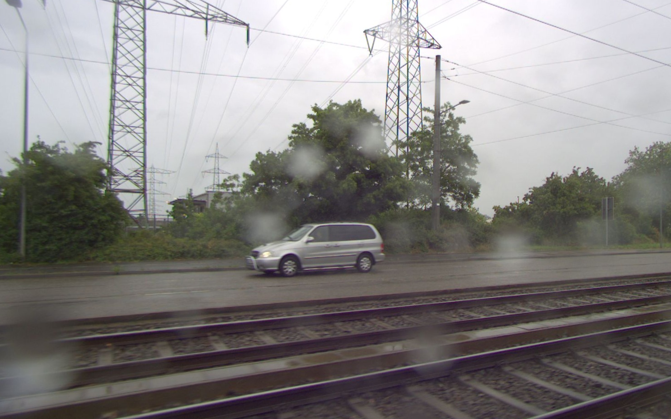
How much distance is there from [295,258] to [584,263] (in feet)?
38.4

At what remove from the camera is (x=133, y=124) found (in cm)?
3710

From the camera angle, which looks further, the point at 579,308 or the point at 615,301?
the point at 615,301

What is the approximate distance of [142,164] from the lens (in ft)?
115

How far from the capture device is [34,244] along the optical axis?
58.1 ft

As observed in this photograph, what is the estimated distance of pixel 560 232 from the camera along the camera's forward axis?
33.4m

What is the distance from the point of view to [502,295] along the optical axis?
9.37m

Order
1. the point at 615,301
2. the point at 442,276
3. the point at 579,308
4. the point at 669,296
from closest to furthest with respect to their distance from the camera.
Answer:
the point at 579,308, the point at 615,301, the point at 669,296, the point at 442,276

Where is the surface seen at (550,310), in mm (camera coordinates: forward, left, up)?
(7865, -3932, -1771)

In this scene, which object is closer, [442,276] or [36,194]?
[442,276]

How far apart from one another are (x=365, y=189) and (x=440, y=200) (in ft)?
27.3

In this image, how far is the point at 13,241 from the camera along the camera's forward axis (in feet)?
58.5

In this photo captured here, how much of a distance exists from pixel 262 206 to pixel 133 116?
59.7ft

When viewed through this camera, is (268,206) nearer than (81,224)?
No

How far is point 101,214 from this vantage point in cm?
1859

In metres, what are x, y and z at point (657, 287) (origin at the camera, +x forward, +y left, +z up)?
(11.09, -8.45, -1.96)

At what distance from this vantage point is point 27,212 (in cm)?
1786

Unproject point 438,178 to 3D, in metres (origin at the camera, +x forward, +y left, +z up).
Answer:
(28.69, -6.72, 1.92)

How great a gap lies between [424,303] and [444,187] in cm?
2245

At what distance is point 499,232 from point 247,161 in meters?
16.7

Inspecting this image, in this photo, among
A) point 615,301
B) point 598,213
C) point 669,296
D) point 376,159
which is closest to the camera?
point 615,301

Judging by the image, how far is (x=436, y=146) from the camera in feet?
87.8

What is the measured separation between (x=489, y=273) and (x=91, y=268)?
1306cm
